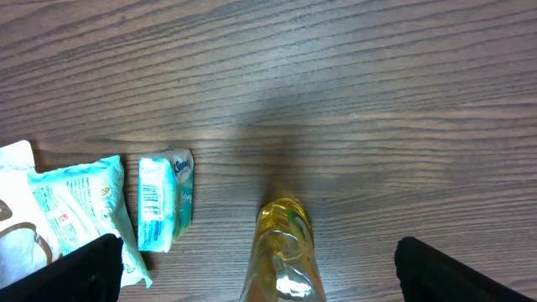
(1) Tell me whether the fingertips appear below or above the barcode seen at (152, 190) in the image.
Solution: Below.
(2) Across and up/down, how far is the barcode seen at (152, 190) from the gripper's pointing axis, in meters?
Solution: 0.083 m to the left; 0.038 m down.
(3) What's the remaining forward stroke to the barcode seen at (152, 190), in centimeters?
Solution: 9.5 cm.
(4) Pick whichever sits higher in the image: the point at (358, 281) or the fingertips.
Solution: The fingertips.
